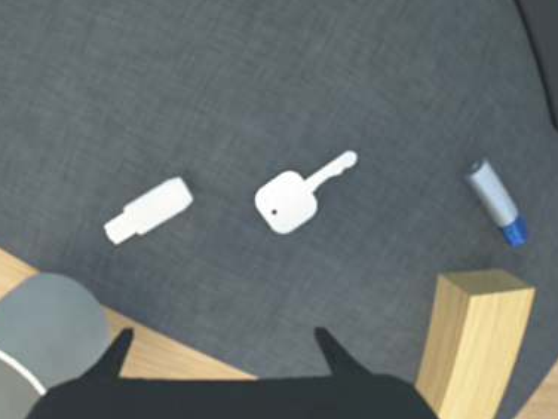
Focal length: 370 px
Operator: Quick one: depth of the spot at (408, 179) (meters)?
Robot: I'd estimate 0.213 meters.
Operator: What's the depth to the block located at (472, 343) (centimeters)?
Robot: Estimated at 20.0 centimeters.
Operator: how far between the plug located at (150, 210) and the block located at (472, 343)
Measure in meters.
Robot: It comes to 0.205 meters.
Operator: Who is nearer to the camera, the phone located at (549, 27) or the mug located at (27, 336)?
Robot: That would be the mug.
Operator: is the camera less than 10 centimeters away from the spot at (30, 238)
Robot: No
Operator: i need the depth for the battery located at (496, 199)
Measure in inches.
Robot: Depth: 8.1 inches.
